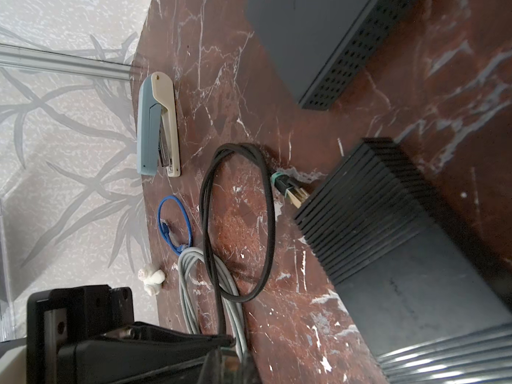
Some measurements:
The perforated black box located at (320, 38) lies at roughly 0.14 meters from the camera.
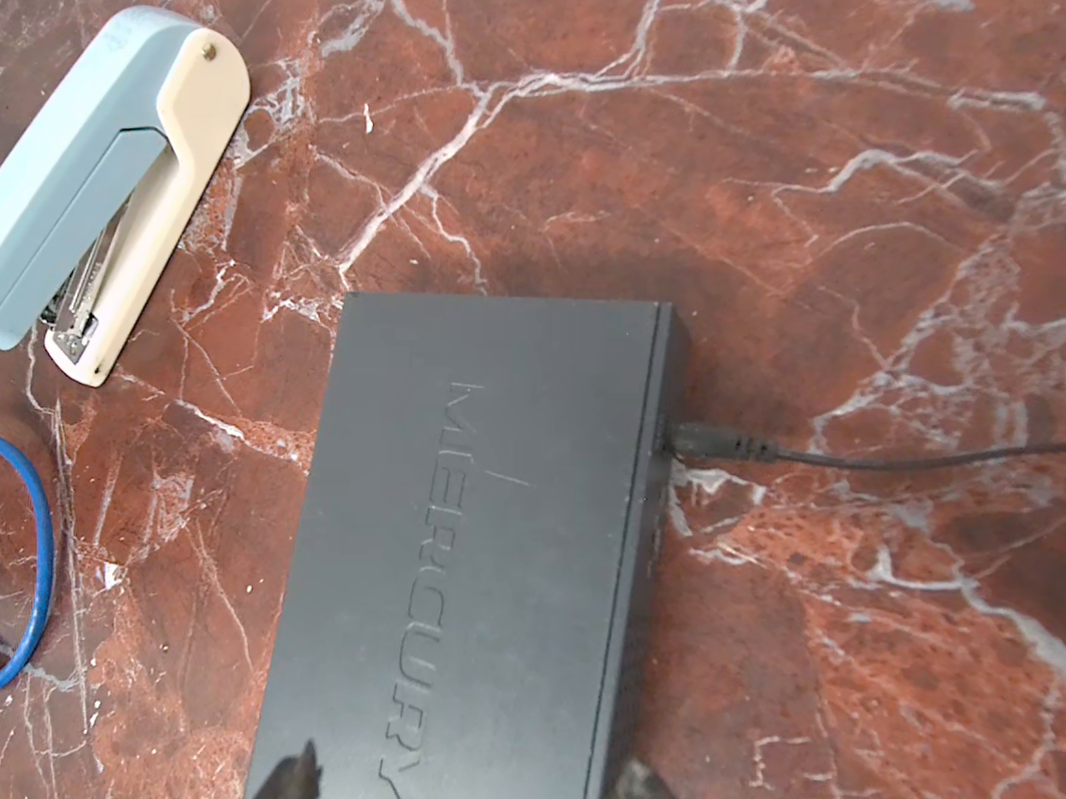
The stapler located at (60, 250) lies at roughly 0.27 meters from the camera.
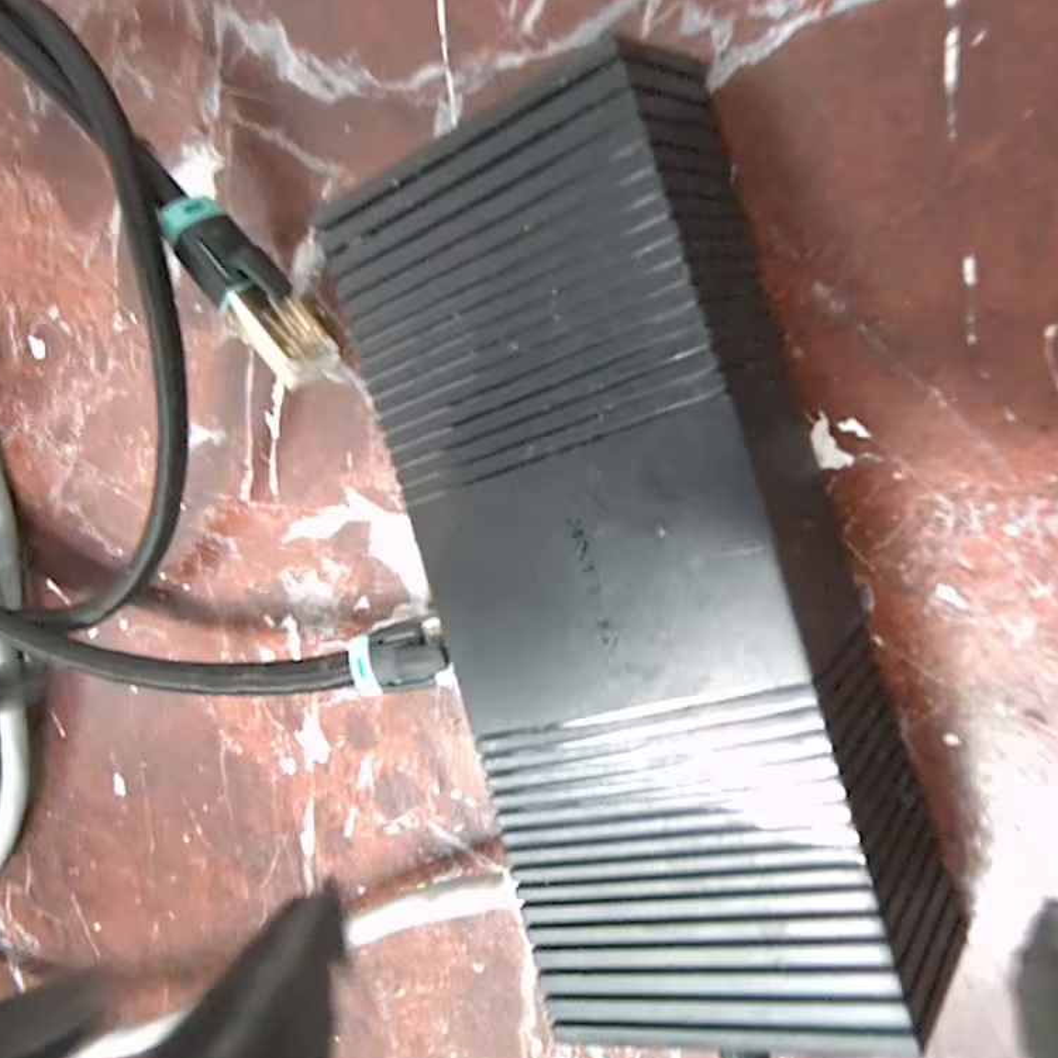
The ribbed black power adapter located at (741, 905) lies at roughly 0.14 meters from the camera.
